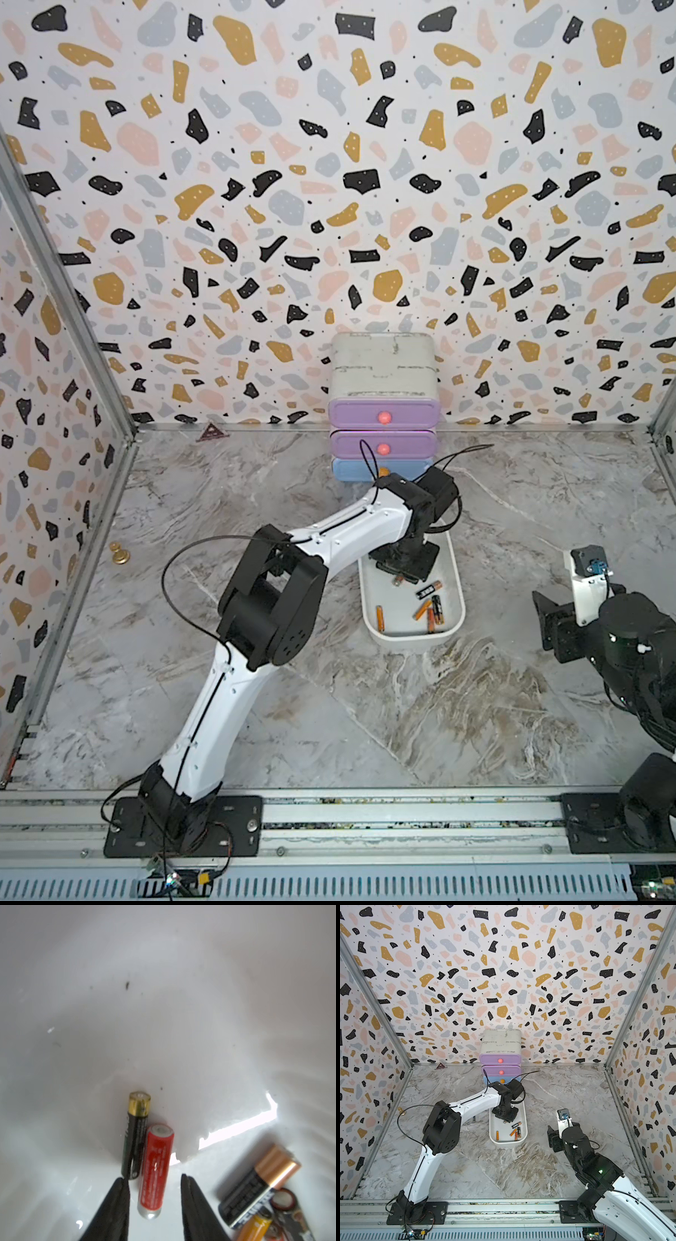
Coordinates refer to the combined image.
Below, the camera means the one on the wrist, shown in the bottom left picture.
| hand-frame displacement to the red battery at (155, 1170) (mm; positive means right and down and forward) | +0, -7, +3 |
| pre-approach fingertip alignment for the black-and-gold battery at (134, 1134) (mm; use signs: + is right and down) | -11, -21 |
| measured depth of the black-and-gold battery at (134, 1134) (mm) | 96 |
